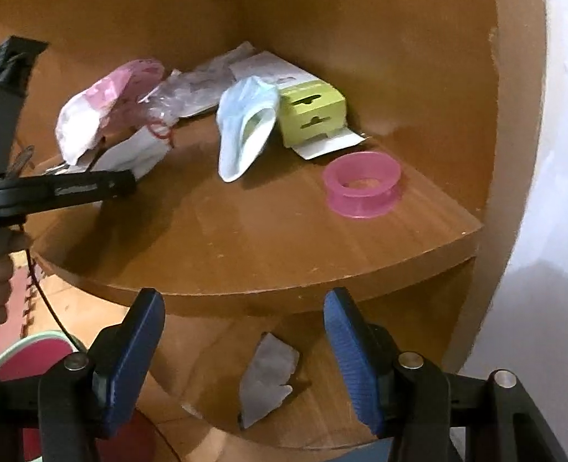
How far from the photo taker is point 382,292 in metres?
0.173

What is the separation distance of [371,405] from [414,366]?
1.5cm

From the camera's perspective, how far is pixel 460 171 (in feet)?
0.546

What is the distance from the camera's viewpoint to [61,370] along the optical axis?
69 mm

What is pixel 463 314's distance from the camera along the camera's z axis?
22.5cm

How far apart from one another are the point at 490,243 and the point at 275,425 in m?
0.380

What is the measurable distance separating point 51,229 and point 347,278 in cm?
25.5

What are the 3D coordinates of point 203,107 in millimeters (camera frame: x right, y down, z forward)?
(-89, -137, 356)

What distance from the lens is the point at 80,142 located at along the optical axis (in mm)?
306

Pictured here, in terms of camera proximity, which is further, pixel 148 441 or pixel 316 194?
pixel 148 441

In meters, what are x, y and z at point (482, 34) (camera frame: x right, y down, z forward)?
(0.087, -0.080, 0.109)

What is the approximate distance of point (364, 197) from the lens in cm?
18.4

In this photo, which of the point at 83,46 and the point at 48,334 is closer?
the point at 83,46

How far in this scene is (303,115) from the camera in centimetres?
23.0

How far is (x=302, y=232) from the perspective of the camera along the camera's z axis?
0.191m

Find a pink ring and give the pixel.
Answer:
(361, 186)

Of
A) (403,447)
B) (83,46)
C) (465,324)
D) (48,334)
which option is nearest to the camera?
(403,447)

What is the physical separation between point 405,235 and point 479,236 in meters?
0.045
